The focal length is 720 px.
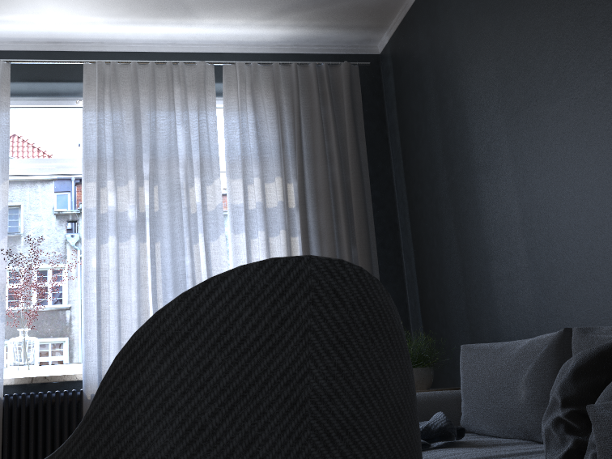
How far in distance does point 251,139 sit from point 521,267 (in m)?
2.01

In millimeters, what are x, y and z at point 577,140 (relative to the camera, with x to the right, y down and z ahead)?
(1067, -351, 2872)

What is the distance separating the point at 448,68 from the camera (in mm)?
4020

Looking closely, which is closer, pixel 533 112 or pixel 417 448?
pixel 417 448

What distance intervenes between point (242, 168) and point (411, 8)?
1.47 meters

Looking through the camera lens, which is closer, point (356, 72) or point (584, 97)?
point (584, 97)

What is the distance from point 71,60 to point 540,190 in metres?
2.98

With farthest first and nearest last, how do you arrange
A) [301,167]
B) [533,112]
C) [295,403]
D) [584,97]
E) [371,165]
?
[371,165], [301,167], [533,112], [584,97], [295,403]

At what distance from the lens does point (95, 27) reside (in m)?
4.53

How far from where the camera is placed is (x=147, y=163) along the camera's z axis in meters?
4.45

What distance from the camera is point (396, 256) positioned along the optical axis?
15.8 ft

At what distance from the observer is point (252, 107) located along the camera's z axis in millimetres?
4673

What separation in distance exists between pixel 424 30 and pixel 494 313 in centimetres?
178

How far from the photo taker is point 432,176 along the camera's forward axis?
430 cm

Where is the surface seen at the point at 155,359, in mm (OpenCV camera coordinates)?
(-179, 155, 850)

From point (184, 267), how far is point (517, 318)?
1940mm

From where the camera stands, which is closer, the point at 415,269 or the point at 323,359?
the point at 323,359

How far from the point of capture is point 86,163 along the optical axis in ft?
14.3

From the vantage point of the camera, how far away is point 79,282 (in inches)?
180

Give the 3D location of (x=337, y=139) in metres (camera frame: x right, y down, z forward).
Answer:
(0.20, -0.59, 4.69)

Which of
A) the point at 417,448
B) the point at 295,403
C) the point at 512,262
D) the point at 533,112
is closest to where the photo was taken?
the point at 295,403

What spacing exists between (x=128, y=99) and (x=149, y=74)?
217mm

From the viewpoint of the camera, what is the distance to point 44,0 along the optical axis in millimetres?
4167
